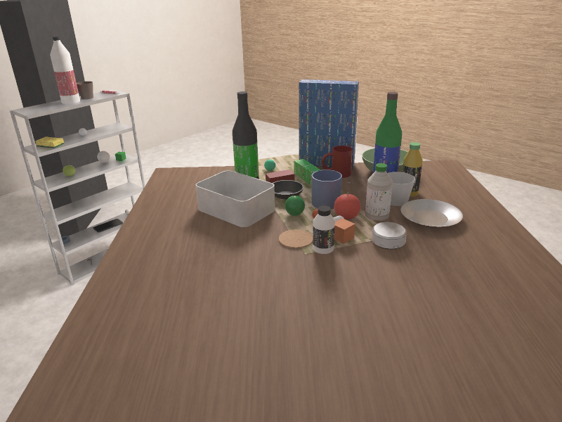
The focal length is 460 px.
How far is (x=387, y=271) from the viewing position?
1053mm

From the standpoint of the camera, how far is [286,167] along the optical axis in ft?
5.322

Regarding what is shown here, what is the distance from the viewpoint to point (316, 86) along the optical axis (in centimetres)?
150.1

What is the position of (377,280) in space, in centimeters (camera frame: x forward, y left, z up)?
(102.3, -21.5, -15.4)

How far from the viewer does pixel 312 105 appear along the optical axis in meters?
1.534

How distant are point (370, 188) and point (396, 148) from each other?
19.9 centimetres

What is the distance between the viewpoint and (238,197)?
140.4cm

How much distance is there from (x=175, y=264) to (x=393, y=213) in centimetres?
61.7

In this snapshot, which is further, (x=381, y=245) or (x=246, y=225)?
(x=246, y=225)

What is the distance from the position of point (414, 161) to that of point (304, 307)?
63.0 centimetres

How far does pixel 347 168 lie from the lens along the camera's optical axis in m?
1.523

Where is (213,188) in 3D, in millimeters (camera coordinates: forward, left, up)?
(1380, 204, 69)

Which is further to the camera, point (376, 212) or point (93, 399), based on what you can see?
point (376, 212)

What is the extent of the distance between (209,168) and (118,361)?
0.916 meters

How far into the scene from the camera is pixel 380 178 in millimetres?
1220

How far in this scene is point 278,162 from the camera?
1.666m

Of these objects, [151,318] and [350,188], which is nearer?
[151,318]
